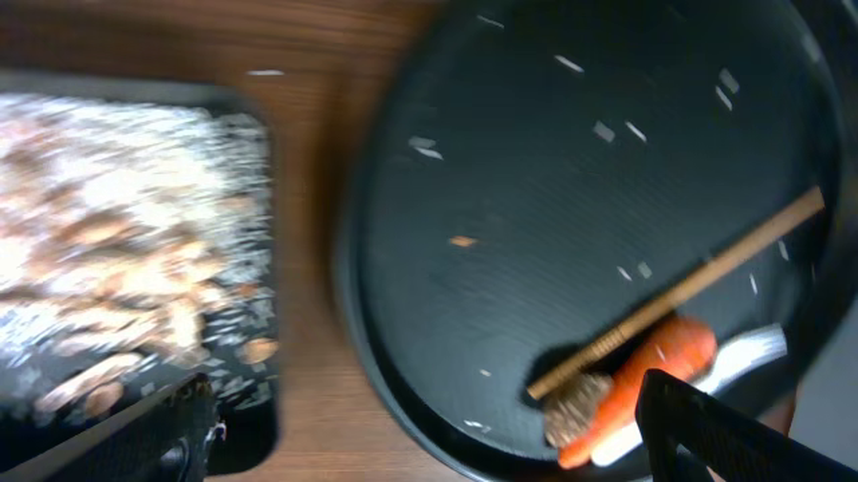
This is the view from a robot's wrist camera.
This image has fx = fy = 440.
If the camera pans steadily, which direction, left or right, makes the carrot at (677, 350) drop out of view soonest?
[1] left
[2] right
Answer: 1
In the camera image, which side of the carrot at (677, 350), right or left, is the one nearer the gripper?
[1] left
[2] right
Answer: 1
